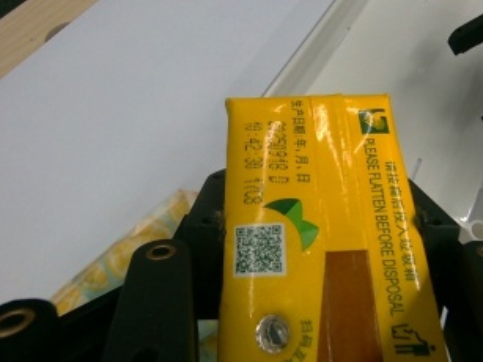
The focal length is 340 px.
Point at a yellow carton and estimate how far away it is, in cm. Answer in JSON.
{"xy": [329, 301], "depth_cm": 7.0}
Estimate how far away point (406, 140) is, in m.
0.31
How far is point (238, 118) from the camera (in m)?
0.09
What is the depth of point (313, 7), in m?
0.38
